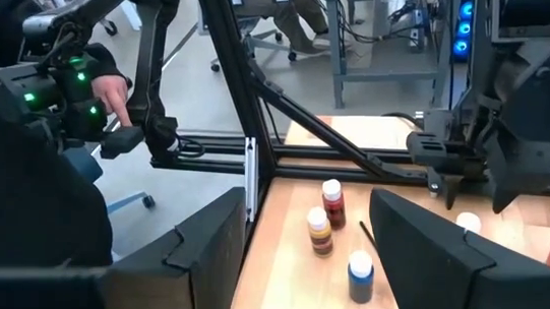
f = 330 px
- For this image, is the camera closer to the spot at 219,1 or not, when compared with the spot at 319,39?
= yes
- What depth does the camera see the spot at 129,21 at? I need it in meters.
= 3.67
- The spot at 110,187: less than 3.5 m from camera?
= yes
- How far away from the viewer does the spot at 384,2 sit? I need it in meters.
= 2.55
- Range to the spot at 350,226? I need it in meters.
= 0.56
- How far away does the spot at 244,95 sit from the point where this was shot? I need it in meters.
= 0.53
